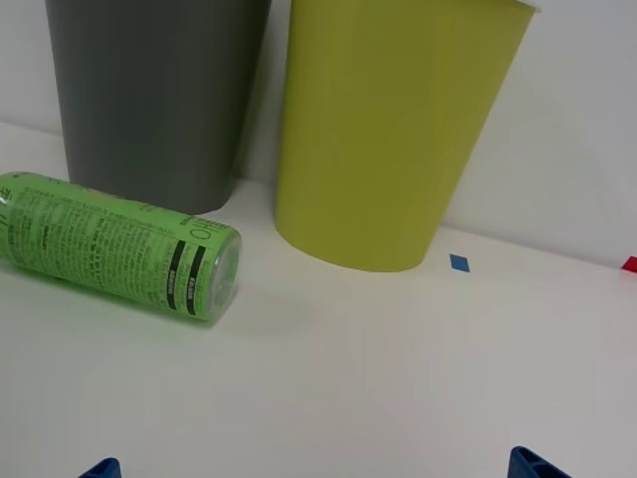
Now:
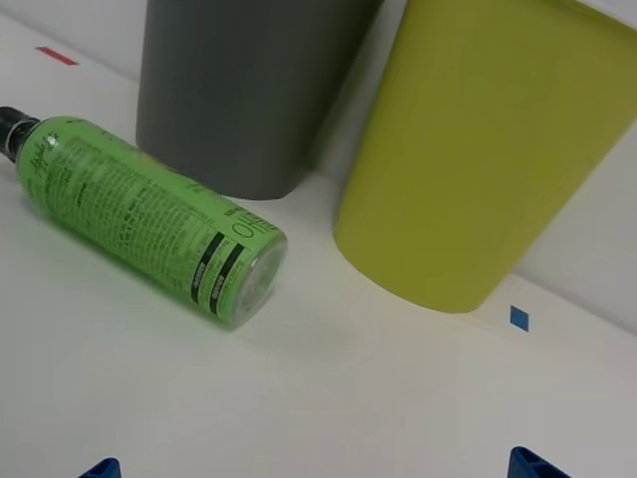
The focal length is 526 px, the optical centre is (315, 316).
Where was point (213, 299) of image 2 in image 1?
[189, 300]
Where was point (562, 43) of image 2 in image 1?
[430, 15]
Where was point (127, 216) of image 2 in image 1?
[93, 247]
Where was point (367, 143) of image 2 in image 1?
[287, 138]
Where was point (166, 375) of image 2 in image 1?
[165, 375]
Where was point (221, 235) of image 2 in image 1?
[182, 242]
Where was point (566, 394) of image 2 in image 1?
[514, 315]
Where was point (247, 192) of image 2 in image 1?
[189, 209]
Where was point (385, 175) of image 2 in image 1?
[309, 162]
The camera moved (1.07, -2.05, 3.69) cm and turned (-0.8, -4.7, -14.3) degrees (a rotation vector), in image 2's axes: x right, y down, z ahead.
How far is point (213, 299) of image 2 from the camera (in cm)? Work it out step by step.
Match in image 1: (189, 300)
Lens distortion: small
Corrected for the turn = (189, 300) rotated by (0.8, 4.7, 14.3) degrees = (242, 268)
Parallax in y = 268 − 299 = -31 px
Pixels from centre = 268 − 316 = -48 px
Depth = (focal length × move down − pixels from centre × move ahead) ÷ parallax = (526 × (-2.05) − (-48) × 3.69) ÷ (-31) = (-1078.3 − (-177.12)) ÷ (-31) = -901.18 ÷ (-31) = 29.1 cm
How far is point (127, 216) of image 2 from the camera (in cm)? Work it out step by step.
Match in image 1: (93, 247)
Lens distortion: small
Corrected for the turn = (93, 247) rotated by (0.8, 4.7, 14.3) degrees = (165, 196)
Parallax in x = 165 − 127 = 38 px
Pixels from centre = 165 − 315 = -150 px
Depth = (focal length × move right − pixels from centre × move ahead) ÷ parallax = (526 × 1.07 − (-150) × 3.69) ÷ 38 = (562.82 − (-553.5)) ÷ 38 = 1116.32 ÷ 38 = 29.4 cm
